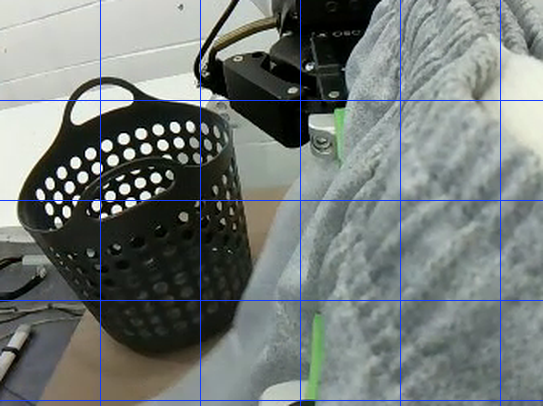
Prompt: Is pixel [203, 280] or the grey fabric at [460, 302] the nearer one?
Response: the grey fabric at [460, 302]

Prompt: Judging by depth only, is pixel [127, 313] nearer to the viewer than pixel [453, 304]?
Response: no

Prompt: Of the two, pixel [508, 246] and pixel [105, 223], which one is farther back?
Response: pixel [105, 223]

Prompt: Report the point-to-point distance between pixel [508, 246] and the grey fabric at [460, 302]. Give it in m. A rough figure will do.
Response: 0.01 m

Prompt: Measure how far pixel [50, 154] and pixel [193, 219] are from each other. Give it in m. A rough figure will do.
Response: 0.20 m

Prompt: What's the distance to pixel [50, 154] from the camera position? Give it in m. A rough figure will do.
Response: 0.60 m

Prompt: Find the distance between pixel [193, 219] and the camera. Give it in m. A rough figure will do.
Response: 0.52 m

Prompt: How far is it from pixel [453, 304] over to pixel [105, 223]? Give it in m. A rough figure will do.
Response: 0.43 m

